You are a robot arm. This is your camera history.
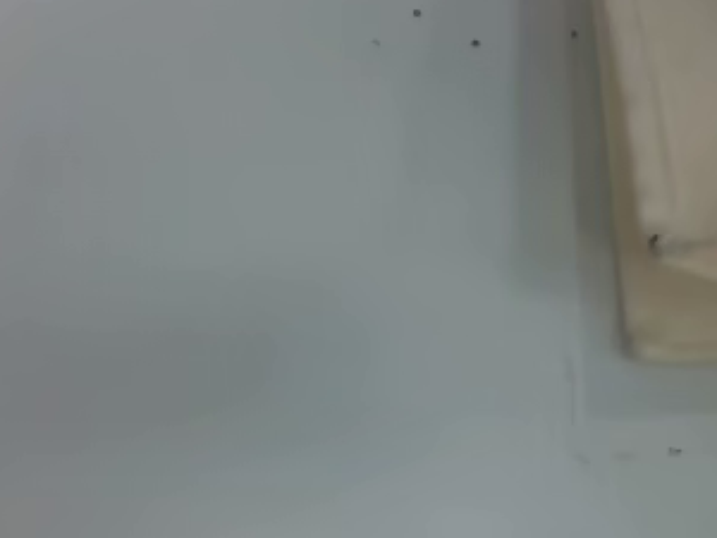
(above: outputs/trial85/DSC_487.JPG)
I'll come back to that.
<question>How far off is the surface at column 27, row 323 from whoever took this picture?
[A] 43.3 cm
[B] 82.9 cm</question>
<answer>A</answer>
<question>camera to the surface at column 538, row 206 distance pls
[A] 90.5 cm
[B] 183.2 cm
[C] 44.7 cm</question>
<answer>C</answer>
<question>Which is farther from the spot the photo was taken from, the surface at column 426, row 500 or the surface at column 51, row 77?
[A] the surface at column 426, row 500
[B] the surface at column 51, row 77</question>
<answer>B</answer>
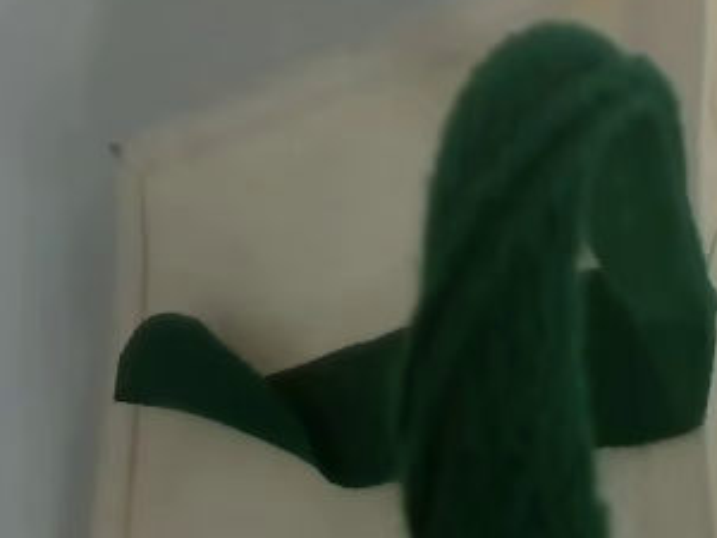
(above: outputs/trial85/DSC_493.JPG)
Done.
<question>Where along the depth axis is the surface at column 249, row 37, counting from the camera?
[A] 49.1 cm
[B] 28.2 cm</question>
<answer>A</answer>
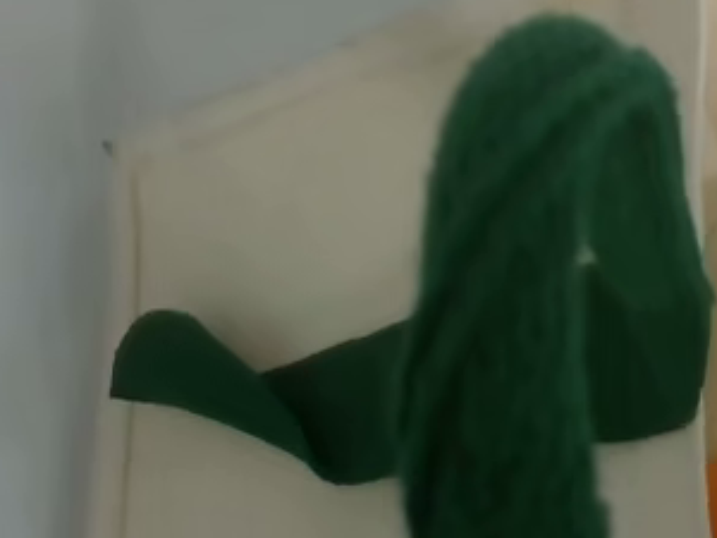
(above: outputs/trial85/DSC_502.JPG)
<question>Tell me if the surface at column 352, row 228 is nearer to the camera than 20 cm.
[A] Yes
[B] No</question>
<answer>B</answer>
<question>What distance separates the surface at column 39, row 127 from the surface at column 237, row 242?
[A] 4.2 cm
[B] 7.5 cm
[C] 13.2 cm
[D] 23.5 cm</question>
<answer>B</answer>
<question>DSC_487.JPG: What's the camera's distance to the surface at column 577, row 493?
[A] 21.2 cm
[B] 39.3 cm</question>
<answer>B</answer>
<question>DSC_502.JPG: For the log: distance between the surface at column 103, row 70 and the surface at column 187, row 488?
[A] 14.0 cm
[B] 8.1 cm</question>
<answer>A</answer>
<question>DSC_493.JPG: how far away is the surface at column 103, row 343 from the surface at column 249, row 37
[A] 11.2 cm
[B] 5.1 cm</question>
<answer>A</answer>
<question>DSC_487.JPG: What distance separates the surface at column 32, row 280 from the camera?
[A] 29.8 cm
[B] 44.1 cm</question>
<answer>B</answer>
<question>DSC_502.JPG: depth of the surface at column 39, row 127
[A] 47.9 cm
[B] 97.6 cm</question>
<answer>A</answer>
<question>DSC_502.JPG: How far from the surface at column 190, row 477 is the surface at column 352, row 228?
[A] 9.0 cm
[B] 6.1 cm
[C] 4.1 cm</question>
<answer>A</answer>
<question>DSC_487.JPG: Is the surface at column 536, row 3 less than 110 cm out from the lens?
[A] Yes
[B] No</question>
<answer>A</answer>
